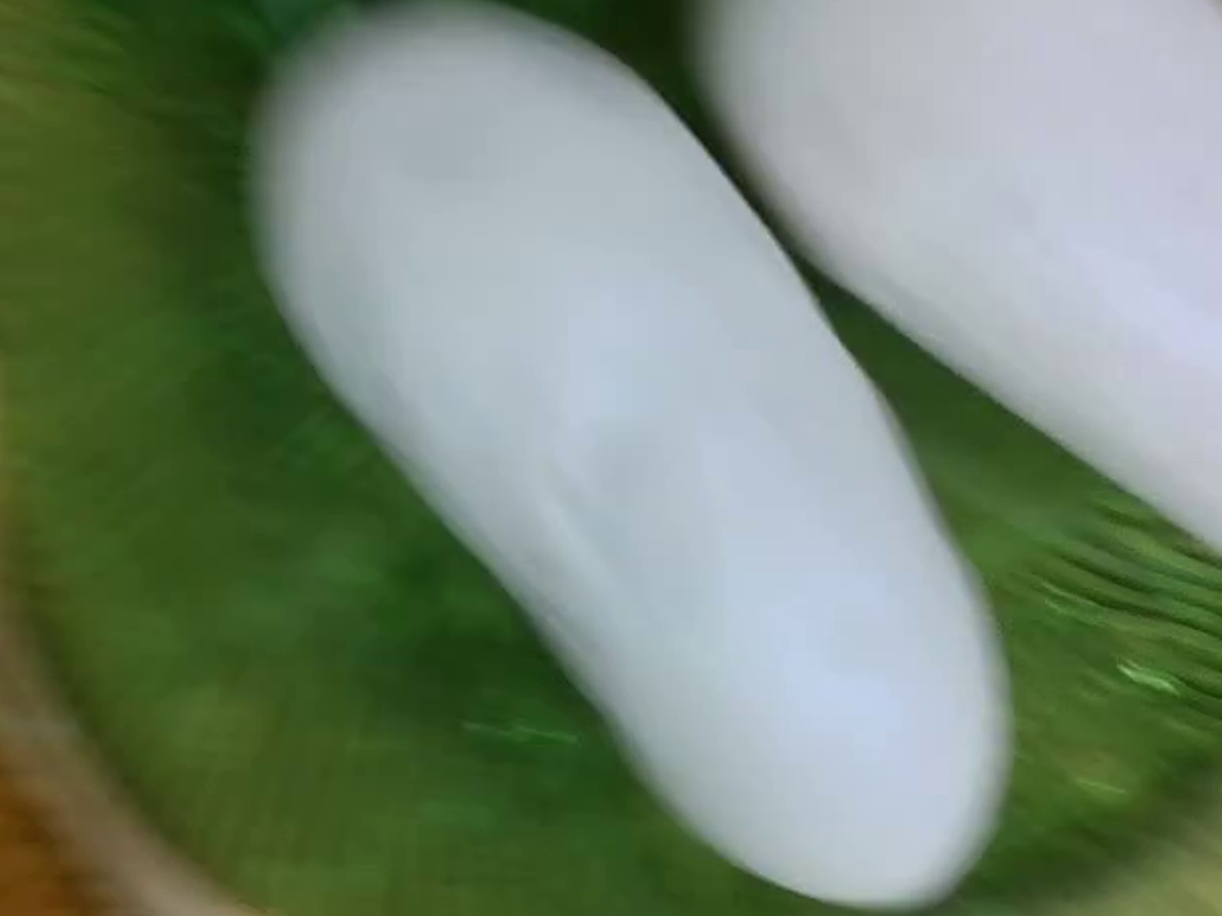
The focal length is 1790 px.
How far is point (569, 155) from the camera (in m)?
0.212
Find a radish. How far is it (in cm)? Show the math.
Position in the image: (553, 312)
Opposite edges: (328, 33), (981, 843)
Apparent span = √((981 - 328)² + (843 - 33)²) = 1040 px
Real span ≈ 13.4 cm
Depth = focal length · real span / apparent span = 1790 · 13.4 / 1040 = 23.1 cm
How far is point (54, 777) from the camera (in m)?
0.246
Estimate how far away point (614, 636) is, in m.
0.223
